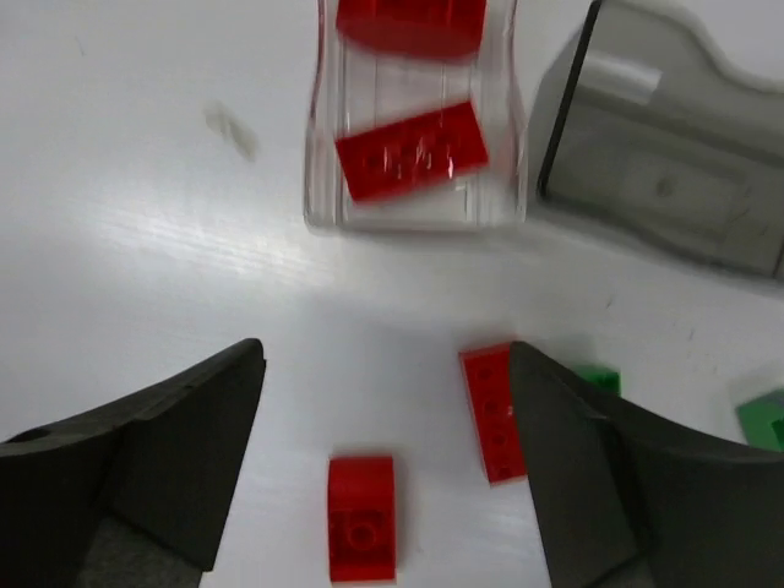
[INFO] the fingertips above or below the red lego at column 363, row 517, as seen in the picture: above
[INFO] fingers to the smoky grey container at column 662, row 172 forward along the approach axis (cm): 12.1
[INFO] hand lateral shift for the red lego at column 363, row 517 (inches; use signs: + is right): -0.5
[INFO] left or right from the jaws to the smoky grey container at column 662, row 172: right
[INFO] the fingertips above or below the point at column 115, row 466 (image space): above
